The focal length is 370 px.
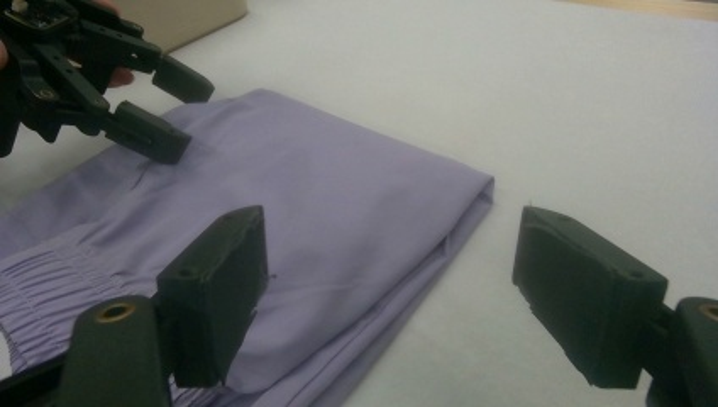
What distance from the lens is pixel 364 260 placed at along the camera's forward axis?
172 millimetres

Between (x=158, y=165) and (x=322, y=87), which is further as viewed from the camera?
(x=322, y=87)

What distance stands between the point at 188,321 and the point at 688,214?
22.9 cm

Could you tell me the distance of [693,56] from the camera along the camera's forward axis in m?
0.274

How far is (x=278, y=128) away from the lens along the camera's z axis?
0.818 feet

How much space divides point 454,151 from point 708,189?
0.435 feet

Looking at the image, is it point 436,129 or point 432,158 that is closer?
point 432,158

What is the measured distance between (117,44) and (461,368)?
0.287 metres

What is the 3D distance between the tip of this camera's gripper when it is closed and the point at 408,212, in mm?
77

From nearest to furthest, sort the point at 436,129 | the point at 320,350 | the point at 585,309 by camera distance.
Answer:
the point at 585,309, the point at 320,350, the point at 436,129

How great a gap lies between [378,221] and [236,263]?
0.112m

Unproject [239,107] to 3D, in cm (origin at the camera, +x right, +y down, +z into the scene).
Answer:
(-8.7, -7.0, 26.8)

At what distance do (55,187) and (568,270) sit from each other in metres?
0.285

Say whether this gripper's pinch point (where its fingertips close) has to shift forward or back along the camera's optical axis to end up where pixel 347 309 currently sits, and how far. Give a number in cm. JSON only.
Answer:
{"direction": "forward", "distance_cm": 4.5}

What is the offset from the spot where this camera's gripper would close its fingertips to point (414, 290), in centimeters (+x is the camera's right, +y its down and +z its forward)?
(1.7, 3.4, 5.7)

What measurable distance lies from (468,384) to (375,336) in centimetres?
4.1

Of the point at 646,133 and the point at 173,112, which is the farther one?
the point at 173,112

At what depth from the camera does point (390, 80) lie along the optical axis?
305 millimetres

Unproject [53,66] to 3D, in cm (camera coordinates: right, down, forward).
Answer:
(-16.6, -7.4, 19.8)

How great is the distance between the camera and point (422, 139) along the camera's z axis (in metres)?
0.249

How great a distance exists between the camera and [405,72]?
12.27 inches

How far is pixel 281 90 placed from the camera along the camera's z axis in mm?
315

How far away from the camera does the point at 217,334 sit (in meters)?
0.069

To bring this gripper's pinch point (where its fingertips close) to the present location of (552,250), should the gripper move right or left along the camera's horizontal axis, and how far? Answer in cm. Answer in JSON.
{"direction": "right", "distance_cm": 3.4}

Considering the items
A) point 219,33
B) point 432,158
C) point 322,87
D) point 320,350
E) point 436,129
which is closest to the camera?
point 320,350

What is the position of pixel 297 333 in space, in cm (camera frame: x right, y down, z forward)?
(-2.5, 5.3, 15.0)

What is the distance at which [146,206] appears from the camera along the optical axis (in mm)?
212
